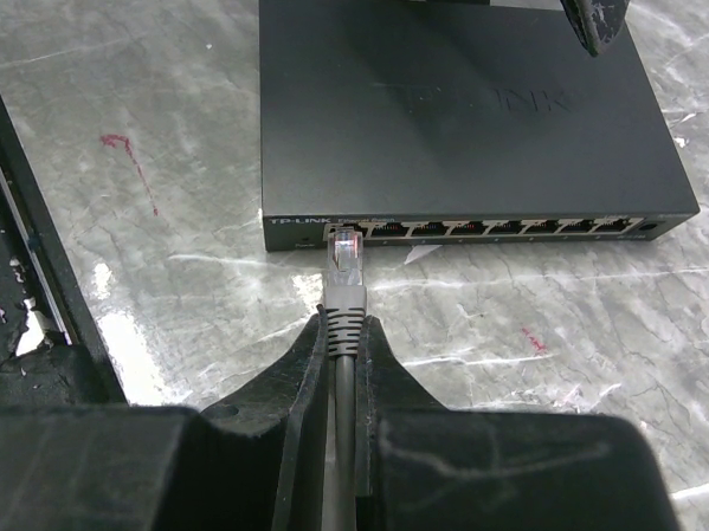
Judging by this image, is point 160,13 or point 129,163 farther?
point 160,13

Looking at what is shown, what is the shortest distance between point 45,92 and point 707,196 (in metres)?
0.282

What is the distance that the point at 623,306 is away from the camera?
0.584ft

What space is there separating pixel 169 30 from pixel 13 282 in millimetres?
122

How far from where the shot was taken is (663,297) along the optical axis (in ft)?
0.596

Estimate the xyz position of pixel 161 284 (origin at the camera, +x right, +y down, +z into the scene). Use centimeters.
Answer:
(-6.6, 0.6, 15.9)

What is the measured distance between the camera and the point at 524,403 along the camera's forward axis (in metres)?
0.159

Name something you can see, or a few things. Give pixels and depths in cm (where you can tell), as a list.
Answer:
- plug (346, 250): 15.0 cm
- cable (343, 396)

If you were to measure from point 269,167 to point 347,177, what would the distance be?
2.6 centimetres

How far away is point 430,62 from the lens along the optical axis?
0.179 m

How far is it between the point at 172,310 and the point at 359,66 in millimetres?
110

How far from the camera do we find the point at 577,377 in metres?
0.165

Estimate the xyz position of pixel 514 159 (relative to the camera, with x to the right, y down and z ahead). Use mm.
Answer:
(58, -38, 167)

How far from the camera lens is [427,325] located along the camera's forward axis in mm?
165

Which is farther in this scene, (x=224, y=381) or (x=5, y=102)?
(x=5, y=102)

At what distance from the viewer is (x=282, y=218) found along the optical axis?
14.7cm

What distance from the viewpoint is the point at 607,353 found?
0.170m

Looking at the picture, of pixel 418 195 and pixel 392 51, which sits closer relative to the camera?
pixel 418 195
